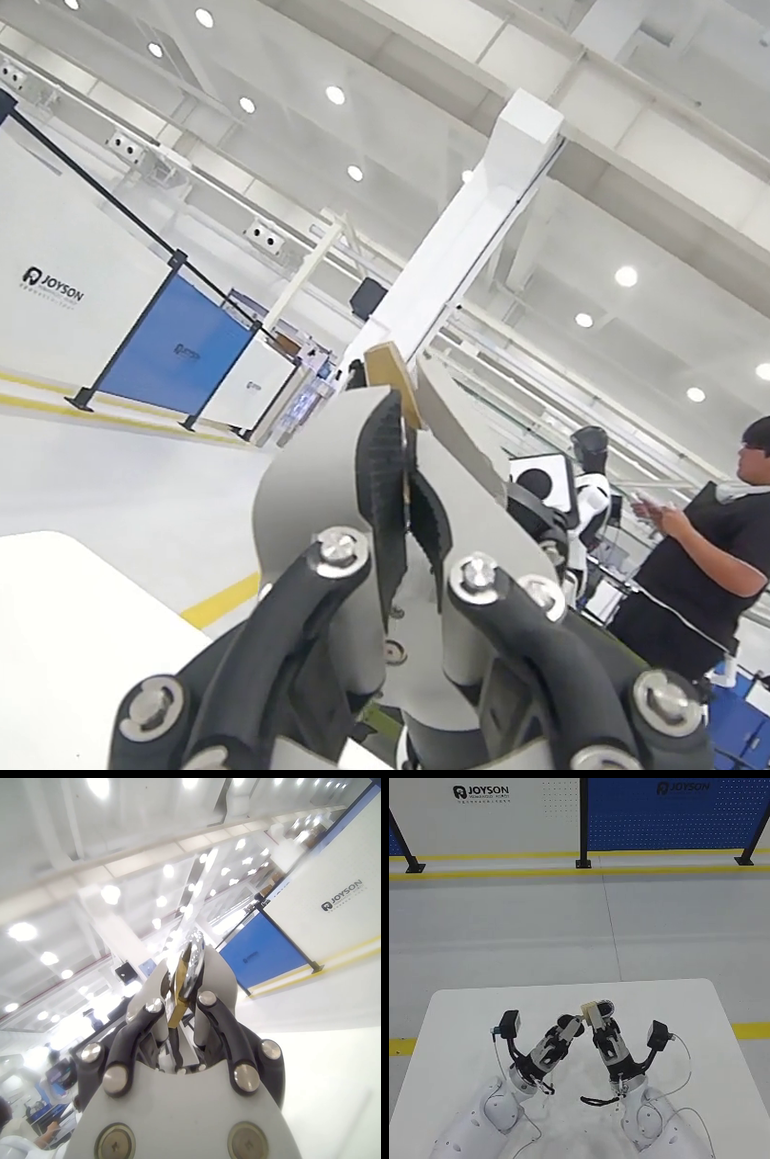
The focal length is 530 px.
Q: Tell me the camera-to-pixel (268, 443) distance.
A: ~665.2 centimeters.
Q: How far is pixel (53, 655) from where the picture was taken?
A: ~44.1 centimeters.
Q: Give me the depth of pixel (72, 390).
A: ~350.0 centimeters.
